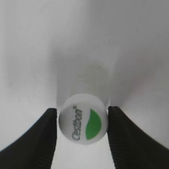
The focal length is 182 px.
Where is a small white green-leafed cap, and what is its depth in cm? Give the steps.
Location: (83, 124)
Endpoints: (83, 93), (83, 144)
Size in pixels = 144 - 93 = 51 px
Actual size ≈ 3.1 cm
Depth = focal length * actual size / size in pixels = 182 * 3.1 / 51 = 11.1 cm
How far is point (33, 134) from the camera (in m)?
0.085
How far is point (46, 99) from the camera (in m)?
0.127
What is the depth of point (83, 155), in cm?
14.0
